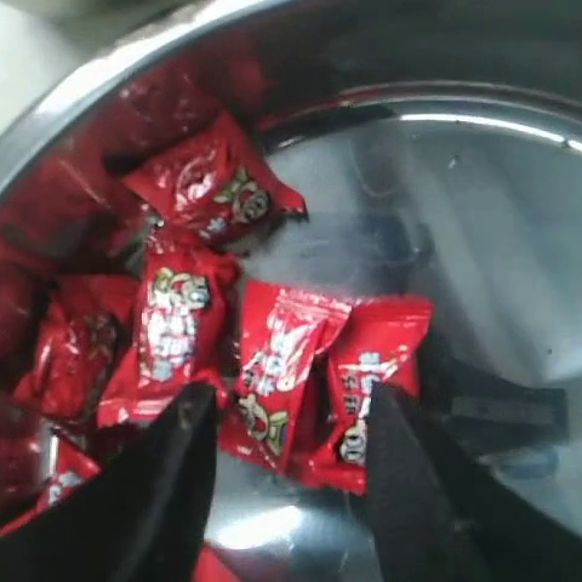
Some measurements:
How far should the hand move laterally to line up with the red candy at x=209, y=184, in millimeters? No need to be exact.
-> left by 19 millimetres
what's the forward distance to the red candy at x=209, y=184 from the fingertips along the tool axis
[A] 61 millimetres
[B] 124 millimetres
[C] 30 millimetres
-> [C] 30 millimetres
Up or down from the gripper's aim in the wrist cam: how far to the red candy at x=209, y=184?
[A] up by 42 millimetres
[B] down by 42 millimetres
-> [A] up by 42 millimetres
